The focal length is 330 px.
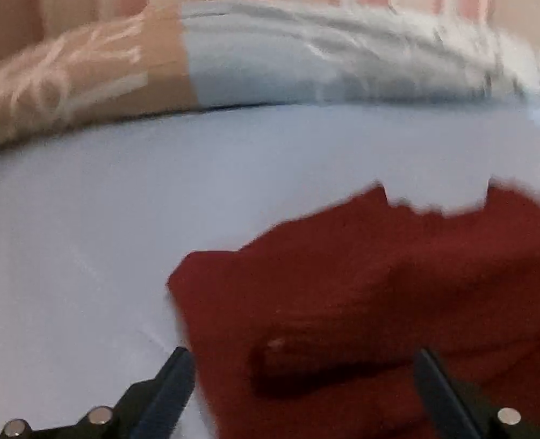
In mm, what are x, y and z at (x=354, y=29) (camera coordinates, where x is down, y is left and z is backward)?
(-333, -135, -494)

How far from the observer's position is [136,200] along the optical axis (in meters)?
0.318

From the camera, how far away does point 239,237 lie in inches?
10.31

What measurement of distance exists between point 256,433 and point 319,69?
0.494m

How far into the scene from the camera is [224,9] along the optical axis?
0.505 m

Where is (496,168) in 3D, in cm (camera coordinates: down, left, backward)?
(-7.3, -28.1, -34.5)

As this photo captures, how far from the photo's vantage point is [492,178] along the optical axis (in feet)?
1.058

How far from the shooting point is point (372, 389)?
0.445 ft

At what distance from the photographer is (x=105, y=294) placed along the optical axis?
8.68 inches

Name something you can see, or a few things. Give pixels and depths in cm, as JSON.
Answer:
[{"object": "folded-in sleeve", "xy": [329, 367], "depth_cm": 14.1}]

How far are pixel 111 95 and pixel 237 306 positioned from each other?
450 millimetres

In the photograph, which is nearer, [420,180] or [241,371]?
[241,371]

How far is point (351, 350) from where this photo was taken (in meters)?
0.139

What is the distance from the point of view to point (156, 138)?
1.446 ft

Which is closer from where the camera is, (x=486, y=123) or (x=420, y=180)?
(x=420, y=180)

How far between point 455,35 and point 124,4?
1.258m

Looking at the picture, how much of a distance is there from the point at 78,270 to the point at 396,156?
34.9 cm

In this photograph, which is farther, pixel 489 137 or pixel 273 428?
pixel 489 137
